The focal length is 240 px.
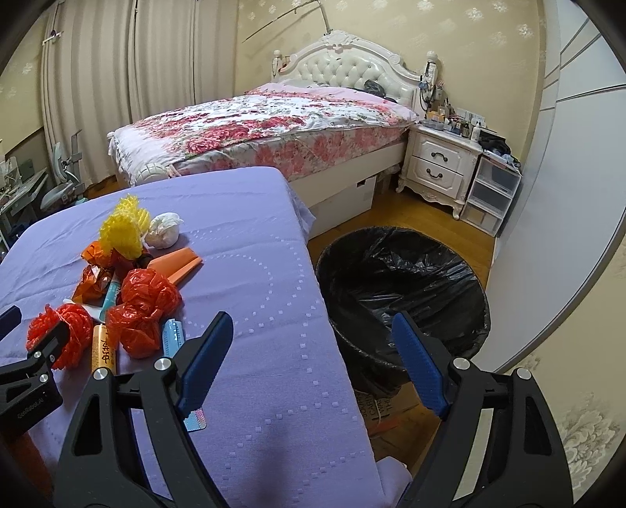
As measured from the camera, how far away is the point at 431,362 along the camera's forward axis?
7.2cm

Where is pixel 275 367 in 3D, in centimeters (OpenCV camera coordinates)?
(-2.7, 8.2, 15.6)

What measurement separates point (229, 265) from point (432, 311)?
0.331m

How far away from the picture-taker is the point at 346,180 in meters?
1.196

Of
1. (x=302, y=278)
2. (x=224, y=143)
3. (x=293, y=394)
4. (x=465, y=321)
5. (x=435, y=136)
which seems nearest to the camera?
(x=293, y=394)

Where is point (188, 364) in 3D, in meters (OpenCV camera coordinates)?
(-0.043, 0.039, 0.069)

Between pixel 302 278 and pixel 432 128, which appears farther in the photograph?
pixel 432 128

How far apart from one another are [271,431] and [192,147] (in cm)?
68.4

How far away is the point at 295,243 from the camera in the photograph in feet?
0.853

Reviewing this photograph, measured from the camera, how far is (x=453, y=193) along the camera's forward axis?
145.1 cm

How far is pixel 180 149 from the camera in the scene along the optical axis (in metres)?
0.551

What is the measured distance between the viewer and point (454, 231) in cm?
141.9

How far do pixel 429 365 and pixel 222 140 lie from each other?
0.742 metres

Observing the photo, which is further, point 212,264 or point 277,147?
point 277,147

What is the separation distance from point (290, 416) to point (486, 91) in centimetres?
218.6

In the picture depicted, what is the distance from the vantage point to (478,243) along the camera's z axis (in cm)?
133.6

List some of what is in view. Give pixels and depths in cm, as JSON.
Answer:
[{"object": "cardboard box", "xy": [391, 406], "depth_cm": 40.6}, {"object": "floral cover", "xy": [266, 125], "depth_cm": 74.6}, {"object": "white nightstand", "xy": [439, 164], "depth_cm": 141.6}, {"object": "black bag", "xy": [403, 289], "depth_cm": 40.8}]

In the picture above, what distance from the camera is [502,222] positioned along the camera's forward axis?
1.314 m
